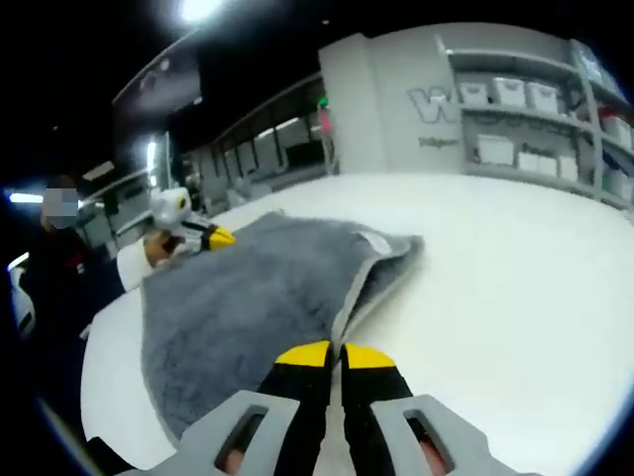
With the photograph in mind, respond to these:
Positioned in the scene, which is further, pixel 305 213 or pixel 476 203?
pixel 305 213

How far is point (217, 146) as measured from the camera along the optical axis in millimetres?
4769

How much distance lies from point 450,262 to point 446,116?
2411mm

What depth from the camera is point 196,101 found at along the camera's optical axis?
0.448m

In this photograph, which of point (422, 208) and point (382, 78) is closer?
point (422, 208)

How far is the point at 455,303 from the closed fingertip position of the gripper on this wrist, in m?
0.109

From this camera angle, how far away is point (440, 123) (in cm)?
183.5

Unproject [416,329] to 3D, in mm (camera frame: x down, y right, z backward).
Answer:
(68, 70, -150)

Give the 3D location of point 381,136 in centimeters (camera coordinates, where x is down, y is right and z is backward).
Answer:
(-137.1, 65.0, -232.6)

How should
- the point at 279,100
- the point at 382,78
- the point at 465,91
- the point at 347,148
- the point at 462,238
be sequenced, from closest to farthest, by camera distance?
the point at 462,238
the point at 465,91
the point at 382,78
the point at 347,148
the point at 279,100

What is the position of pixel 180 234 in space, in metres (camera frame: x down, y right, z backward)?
(-0.022, -0.299, -0.343)

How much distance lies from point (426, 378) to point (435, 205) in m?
0.387

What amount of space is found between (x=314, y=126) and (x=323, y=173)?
1.266 meters

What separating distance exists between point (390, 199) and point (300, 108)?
3.781 meters

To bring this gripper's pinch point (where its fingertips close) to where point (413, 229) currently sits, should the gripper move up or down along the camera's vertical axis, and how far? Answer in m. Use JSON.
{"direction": "up", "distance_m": 0.082}

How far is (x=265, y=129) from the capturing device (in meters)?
3.948

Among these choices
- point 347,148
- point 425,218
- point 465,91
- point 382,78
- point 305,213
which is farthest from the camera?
point 347,148

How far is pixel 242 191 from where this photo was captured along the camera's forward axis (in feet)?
8.101

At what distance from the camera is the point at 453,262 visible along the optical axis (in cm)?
21.9

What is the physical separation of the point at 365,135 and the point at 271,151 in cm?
251.3

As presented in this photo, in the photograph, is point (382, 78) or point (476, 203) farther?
point (382, 78)

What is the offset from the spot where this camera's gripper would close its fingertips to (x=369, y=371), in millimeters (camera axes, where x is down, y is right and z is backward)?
(-2, 5, 51)

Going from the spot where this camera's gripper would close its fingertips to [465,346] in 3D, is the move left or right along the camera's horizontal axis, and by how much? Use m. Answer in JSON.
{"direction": "right", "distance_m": 0.090}

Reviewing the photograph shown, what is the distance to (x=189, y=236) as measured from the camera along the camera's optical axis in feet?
1.157

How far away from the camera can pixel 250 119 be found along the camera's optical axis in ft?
13.214

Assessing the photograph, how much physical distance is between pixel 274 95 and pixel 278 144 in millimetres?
1092

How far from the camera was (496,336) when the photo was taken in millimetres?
115
